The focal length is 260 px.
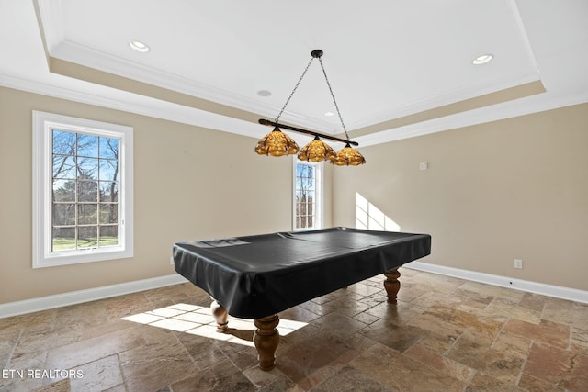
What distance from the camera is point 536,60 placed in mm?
2494

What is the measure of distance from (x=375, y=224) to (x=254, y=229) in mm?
2425

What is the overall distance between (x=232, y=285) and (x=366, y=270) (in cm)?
114

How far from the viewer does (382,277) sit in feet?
13.6

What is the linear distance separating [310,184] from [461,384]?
464 cm

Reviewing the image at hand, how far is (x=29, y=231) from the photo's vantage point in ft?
9.54

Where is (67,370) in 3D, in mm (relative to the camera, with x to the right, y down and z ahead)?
(-1636, 1261, 1880)

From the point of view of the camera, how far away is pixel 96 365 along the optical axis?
193cm

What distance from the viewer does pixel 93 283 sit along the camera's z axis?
325 cm

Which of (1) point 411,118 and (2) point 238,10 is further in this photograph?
(1) point 411,118

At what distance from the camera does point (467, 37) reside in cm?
257

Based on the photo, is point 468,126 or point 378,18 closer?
point 378,18

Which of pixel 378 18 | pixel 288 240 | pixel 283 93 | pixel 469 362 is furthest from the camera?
pixel 283 93

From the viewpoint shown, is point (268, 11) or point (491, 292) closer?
point (268, 11)

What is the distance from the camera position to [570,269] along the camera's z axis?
3.25 m

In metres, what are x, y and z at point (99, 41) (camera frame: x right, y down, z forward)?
(-1.99, -1.58, 2.67)

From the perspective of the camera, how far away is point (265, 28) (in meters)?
2.47

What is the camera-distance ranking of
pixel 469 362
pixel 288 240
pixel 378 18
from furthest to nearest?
pixel 288 240
pixel 378 18
pixel 469 362

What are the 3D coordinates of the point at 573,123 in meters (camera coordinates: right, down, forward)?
(3.47, -0.90, 3.23)

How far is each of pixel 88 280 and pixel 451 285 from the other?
4.85 meters

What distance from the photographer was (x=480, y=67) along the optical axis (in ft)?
10.3

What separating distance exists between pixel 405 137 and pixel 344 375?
164 inches

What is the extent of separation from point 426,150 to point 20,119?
18.3 feet
